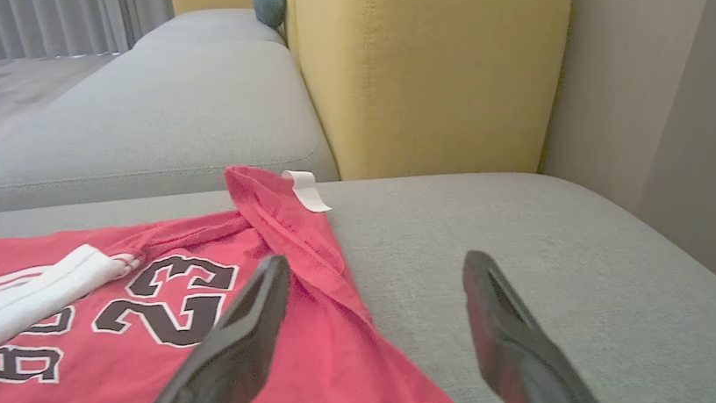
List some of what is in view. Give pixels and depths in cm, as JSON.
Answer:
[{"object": "yellow backrest", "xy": [422, 31], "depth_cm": 54.9}]

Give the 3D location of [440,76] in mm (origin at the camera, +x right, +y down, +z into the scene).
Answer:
(109, -162, 576)

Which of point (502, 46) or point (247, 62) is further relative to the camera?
point (247, 62)

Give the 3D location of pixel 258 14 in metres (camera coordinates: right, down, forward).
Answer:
(-0.423, -0.794, 1.908)

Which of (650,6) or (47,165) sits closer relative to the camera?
(650,6)

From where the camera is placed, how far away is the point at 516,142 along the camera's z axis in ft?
2.11

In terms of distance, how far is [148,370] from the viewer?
23.8 cm

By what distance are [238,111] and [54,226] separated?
426mm

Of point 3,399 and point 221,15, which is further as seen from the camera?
point 221,15

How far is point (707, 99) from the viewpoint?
0.47 meters

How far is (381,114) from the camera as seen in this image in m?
0.60

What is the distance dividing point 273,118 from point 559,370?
75.8 cm

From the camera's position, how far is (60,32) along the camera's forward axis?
10.805ft

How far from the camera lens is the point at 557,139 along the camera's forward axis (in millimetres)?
658

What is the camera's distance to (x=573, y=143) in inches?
24.66

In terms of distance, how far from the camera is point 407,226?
0.40 metres

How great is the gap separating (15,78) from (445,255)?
333.7 centimetres

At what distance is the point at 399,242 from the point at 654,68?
0.38 m
